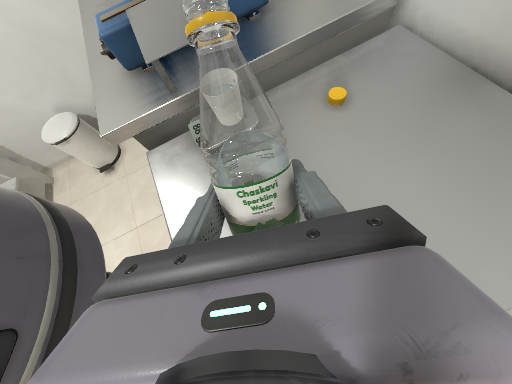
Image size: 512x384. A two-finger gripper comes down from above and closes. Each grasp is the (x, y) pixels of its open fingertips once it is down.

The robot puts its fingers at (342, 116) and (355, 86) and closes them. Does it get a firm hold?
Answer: No

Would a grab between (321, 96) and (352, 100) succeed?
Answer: Yes

